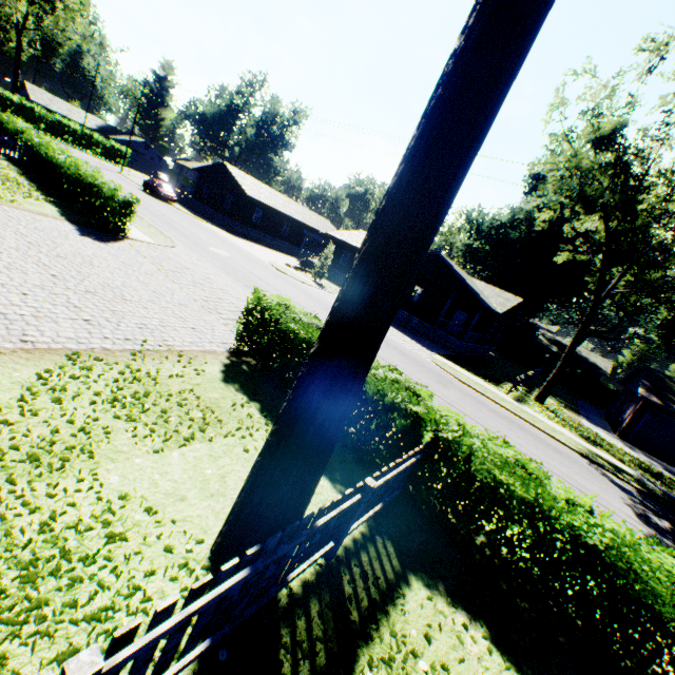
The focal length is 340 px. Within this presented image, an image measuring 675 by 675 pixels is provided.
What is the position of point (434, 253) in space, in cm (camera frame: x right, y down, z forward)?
(796, -692, 2784)

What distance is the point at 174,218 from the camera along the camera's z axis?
90.3ft

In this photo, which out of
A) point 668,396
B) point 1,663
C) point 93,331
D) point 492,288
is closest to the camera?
point 1,663

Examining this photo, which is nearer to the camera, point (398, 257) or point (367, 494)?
point (398, 257)

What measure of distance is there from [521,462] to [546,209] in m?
44.0

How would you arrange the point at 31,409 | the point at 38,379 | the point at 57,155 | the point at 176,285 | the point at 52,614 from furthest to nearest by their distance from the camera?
1. the point at 57,155
2. the point at 176,285
3. the point at 38,379
4. the point at 31,409
5. the point at 52,614

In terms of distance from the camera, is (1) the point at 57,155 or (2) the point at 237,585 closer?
(2) the point at 237,585

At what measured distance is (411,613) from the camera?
14.1 ft

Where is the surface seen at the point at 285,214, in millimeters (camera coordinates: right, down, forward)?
(-6821, -16053, 44094)

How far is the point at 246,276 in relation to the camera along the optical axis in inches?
741

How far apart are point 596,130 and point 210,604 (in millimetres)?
25640

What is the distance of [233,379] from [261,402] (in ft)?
3.09

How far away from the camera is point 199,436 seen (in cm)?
554

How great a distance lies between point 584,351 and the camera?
181 feet

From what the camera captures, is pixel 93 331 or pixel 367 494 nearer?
pixel 367 494

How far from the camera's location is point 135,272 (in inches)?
451

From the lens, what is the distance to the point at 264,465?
3.46 m

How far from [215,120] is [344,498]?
9694cm

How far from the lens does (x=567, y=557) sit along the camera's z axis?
4.64m

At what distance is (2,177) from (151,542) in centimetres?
1994

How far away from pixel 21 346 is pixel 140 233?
1310 centimetres

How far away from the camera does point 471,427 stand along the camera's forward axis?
20.9 feet

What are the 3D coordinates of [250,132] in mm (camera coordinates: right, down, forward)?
(-20528, -48397, 79625)
